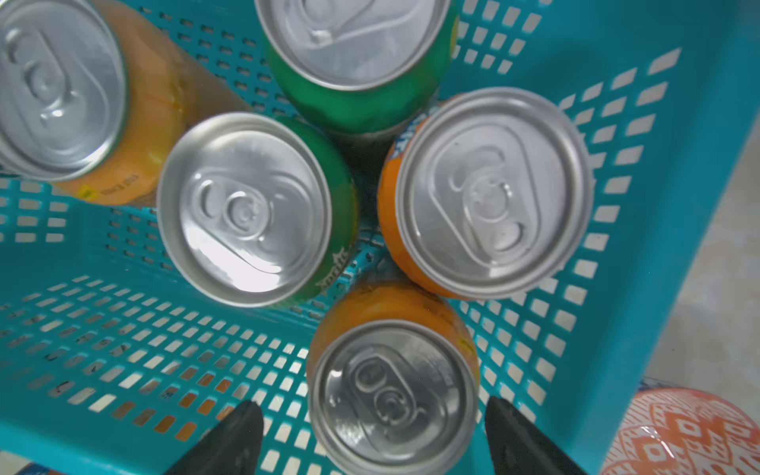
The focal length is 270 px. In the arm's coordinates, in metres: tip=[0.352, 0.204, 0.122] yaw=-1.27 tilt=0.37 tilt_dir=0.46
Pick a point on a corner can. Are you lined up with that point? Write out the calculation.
Corner can: pixel (395, 395)
Where the gripper would land: (376, 403)
Offset right in the picture ≈ 0.006 m
Offset up in the picture ≈ 0.011 m
Picture right, in the arm's axes = (cos(yaw), sin(yaw)) = (cos(-1.27), sin(-1.27)) = (0.296, -0.955)
Picture up, in the arm's axes = (-sin(yaw), cos(yaw)) = (0.955, 0.296)
Move = offset right × picture right + offset up × picture up = 0.006 × (0.296, -0.955) + 0.011 × (0.955, 0.296) = (0.012, -0.002) m
New position = tip + move = (0.352, 0.204) + (0.012, -0.002) = (0.364, 0.202) m
Length of the move = √(0.012² + (-0.002)²) = 0.012 m
Lined up (within 0.02 m)? 0.012 < 0.02, so yes
